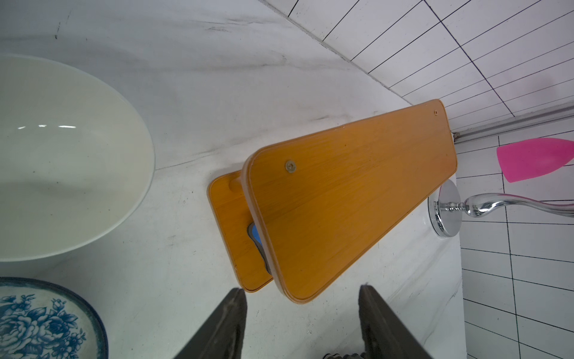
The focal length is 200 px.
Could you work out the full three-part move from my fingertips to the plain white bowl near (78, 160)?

19.0 cm left, 2.4 cm up, 10.1 cm forward

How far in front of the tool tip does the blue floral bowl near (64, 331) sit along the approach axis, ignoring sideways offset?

2.7 cm

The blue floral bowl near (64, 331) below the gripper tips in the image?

Yes

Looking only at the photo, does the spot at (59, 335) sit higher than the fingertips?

No

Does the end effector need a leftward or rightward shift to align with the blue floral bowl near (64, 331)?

Left

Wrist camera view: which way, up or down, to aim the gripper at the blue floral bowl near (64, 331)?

Down

